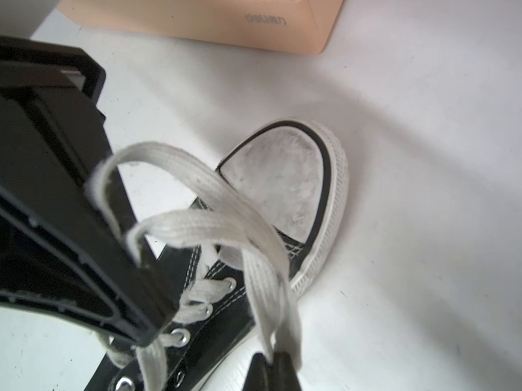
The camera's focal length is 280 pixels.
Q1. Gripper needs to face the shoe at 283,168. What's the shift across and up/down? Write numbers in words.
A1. Right by one centimetre, up by four centimetres.

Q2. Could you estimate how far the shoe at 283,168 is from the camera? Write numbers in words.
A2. Fourteen centimetres.

